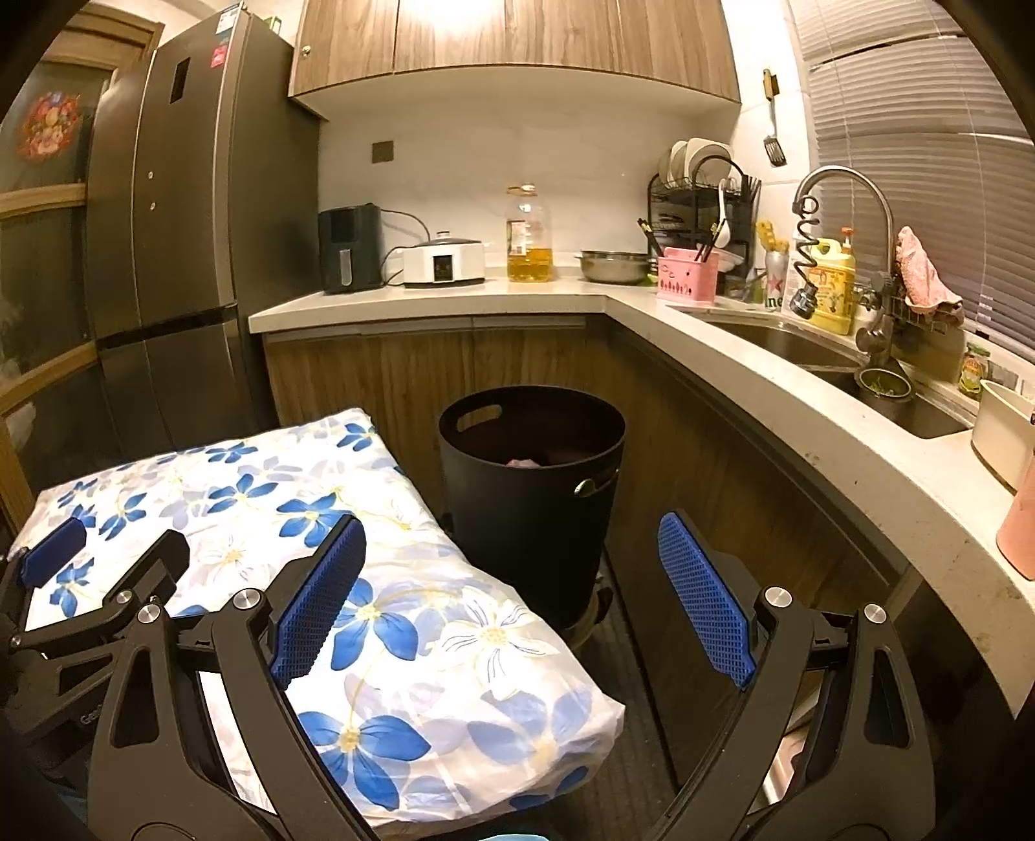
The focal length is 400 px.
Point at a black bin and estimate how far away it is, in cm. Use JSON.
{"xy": [533, 526], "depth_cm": 39.5}
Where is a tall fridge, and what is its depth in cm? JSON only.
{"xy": [192, 363], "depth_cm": 81.8}
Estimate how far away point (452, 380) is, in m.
1.030
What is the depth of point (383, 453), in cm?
55.6
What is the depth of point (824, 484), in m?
0.277
